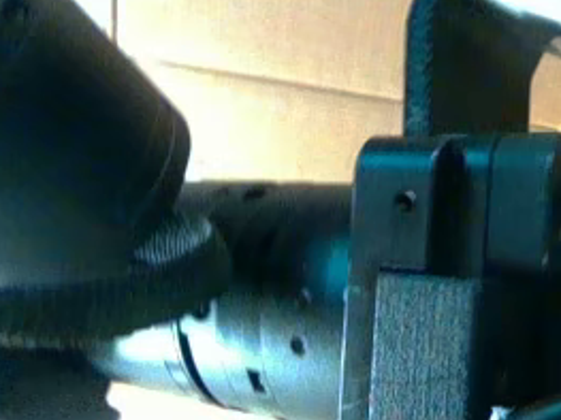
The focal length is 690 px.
I'm checking: pixel (207, 141) further than 200cm from the camera? Return JSON.
=> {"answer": false}
From this vantage point, how far off is pixel (325, 7), in cm? No need to be exact. Return JSON.
=> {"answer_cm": 89}
please estimate depth for pixel (329, 22)
Answer in cm. No need to be exact. Return JSON.
=> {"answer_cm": 90}
Give me the range from the camera to pixel (278, 1). Answer in cm. No need to be exact. Return JSON.
=> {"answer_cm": 90}
So which is further, pixel (126, 97) or pixel (146, 26)? Return JSON.
=> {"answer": "pixel (146, 26)"}
For the log: distance between pixel (325, 7) and pixel (278, 1), in cm? No need to be exact. Return JSON.
=> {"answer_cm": 6}
What's the camera's distance to pixel (265, 52), in cm? No need to be exact. Return JSON.
=> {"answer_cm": 93}
